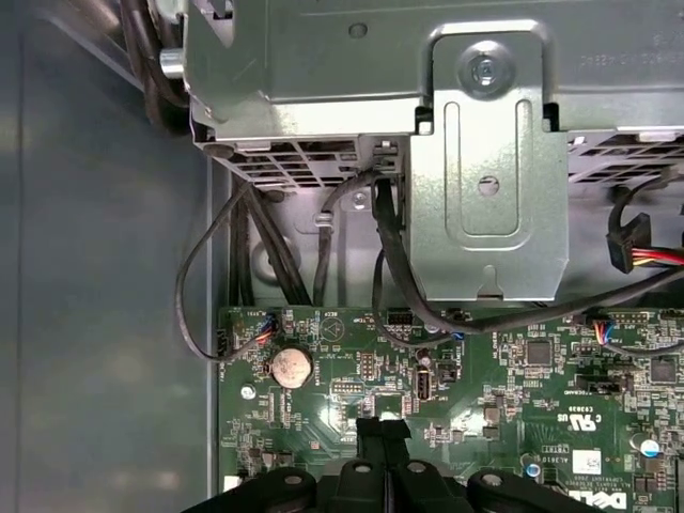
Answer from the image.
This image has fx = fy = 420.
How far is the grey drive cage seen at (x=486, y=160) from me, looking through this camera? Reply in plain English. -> I'd estimate 13.1 cm.
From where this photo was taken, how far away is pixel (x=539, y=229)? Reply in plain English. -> I'd say 12.9 cm.
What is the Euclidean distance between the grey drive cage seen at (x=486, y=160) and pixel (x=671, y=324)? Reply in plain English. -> About 14.8 cm, straight-line.
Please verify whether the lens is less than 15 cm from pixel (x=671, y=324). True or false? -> false
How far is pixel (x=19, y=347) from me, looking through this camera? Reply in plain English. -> Around 10.0 cm.
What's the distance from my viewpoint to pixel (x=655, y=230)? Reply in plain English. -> Depth: 21.3 cm.
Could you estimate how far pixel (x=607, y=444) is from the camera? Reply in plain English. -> Roughly 20.3 cm.
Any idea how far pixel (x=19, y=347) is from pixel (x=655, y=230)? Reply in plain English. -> I get 26.5 cm.
